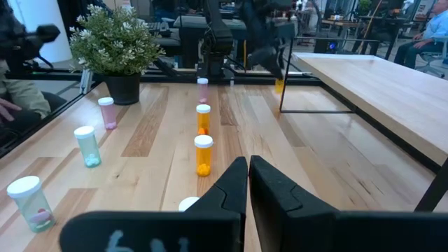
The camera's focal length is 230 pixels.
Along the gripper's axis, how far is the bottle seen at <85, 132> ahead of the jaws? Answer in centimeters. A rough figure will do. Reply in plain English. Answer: The bottle seen at <85, 132> lies ahead of the gripper tips, along the gripper axis, by 21 cm.
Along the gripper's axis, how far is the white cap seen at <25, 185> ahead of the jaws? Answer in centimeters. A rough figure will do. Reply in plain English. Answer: The white cap seen at <25, 185> lies ahead of the gripper tips, along the gripper axis, by 10 cm.
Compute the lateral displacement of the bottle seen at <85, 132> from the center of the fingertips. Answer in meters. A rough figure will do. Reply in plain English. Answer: For the fingers to line up with the bottle seen at <85, 132>, the hand should shift 0.22 m left.
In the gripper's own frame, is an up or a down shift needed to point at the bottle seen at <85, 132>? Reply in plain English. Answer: In the gripper's frame, pointing straight at the bottle seen at <85, 132> requires the gripper to move down.
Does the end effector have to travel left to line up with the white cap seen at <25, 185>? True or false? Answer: True.
